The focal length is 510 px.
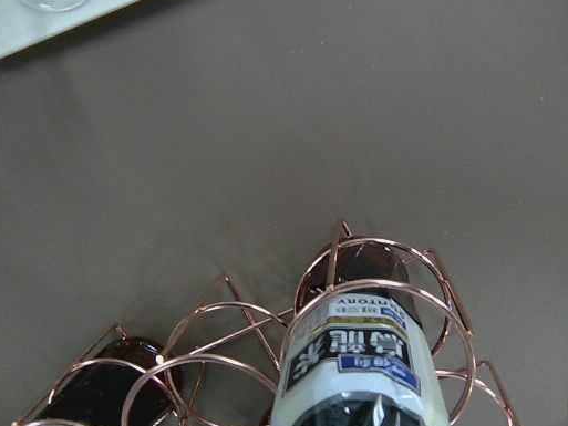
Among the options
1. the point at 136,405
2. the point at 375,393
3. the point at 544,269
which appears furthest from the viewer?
the point at 544,269

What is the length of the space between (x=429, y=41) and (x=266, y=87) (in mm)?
104

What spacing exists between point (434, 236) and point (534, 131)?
94 millimetres

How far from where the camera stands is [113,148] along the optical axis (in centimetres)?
33.5

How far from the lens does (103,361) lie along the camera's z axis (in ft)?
1.004

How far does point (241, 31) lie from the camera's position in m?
0.311

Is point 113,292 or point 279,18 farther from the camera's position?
point 113,292

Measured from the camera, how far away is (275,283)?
359mm

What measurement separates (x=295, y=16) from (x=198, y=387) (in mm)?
271

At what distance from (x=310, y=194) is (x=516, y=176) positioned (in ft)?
0.449

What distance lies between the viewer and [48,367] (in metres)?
0.384

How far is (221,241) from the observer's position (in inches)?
13.84

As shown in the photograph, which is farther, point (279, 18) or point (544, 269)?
point (544, 269)

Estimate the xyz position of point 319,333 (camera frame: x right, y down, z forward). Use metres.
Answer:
(0.015, 0.050, 0.213)

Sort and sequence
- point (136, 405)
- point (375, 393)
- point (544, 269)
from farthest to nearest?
point (544, 269), point (136, 405), point (375, 393)

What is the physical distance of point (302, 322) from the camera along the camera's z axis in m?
0.232

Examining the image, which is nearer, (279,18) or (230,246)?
(279,18)

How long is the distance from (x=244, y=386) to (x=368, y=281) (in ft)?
0.615

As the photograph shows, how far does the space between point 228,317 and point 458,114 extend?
20.9cm

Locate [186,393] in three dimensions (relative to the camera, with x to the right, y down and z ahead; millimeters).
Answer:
(-72, 134, 389)

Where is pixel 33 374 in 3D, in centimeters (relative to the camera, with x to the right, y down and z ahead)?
(-18.2, 11.8, 38.7)

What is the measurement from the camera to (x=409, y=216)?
34.1 centimetres

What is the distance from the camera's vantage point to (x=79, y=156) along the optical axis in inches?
13.29
